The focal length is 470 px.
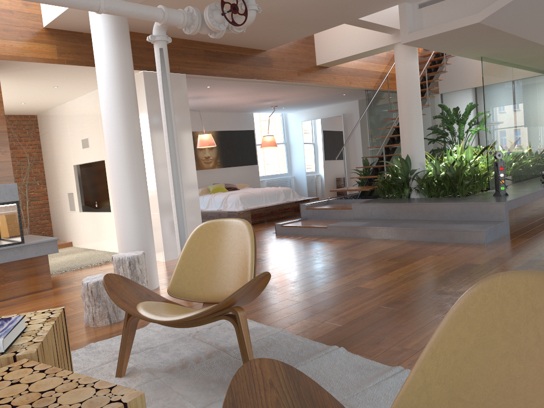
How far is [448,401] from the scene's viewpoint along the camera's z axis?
1108 mm

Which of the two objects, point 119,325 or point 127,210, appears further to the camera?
point 127,210

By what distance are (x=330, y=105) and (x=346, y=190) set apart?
4.63m

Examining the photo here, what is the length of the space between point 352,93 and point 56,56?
640cm

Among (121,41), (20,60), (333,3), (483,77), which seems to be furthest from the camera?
(483,77)

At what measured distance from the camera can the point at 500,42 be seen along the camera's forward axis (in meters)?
5.81

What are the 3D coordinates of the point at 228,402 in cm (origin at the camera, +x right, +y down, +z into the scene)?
(-10, 47, 112)

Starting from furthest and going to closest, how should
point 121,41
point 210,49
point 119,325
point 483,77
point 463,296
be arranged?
point 483,77
point 210,49
point 121,41
point 119,325
point 463,296

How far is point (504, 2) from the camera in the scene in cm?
457

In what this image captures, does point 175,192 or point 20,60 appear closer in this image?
point 175,192

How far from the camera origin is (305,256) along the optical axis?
17.1ft

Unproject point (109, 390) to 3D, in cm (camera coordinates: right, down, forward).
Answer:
(-41, 47, 118)

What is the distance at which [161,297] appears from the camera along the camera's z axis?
272cm

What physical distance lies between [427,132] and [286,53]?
4.75 m

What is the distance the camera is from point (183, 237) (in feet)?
13.1

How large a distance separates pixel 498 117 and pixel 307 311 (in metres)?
5.26

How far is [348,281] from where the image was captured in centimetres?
398

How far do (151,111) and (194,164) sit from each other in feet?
2.78

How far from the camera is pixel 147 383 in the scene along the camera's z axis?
7.70 feet

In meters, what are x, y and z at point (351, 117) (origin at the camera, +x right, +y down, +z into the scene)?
(1.89, -2.05, 11.20)

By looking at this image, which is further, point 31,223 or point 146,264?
point 31,223

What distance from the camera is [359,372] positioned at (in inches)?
89.4

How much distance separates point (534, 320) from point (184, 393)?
1.66 metres
